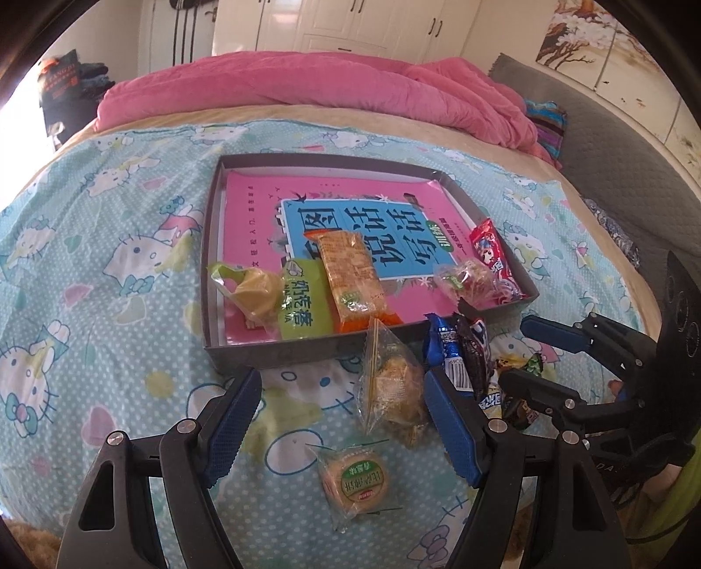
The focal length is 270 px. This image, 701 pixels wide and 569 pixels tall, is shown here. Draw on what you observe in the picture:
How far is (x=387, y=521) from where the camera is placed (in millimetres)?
130

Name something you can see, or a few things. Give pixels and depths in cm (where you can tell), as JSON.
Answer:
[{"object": "orange cracker pack", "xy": [351, 274], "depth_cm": 19.0}, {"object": "bed", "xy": [101, 315]}, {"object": "grey tray", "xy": [210, 245], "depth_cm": 18.8}, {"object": "green packet", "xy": [302, 302], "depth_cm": 17.8}, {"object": "red sausage stick", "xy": [493, 254], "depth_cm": 25.5}, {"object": "round green-label cake", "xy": [355, 479], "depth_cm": 12.2}]

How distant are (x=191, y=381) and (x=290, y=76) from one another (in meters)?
0.627

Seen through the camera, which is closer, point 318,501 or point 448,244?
point 318,501

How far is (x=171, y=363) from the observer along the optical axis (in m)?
0.145

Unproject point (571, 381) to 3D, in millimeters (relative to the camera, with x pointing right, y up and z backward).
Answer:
(251, -90, -211)

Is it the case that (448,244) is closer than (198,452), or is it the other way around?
(198,452)

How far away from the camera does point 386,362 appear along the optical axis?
5.88 inches

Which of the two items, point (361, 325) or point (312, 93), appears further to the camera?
point (312, 93)

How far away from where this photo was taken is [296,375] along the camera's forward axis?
0.172 m

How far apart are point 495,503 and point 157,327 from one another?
202 millimetres

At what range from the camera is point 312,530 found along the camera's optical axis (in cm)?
11.6

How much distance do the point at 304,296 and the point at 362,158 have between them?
0.221m

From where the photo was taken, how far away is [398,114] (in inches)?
23.88

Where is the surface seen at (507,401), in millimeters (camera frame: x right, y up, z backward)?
(121, -76, -165)

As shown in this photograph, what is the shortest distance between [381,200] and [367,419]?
0.817 feet

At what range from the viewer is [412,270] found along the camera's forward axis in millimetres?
245

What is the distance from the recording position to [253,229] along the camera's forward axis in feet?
0.748
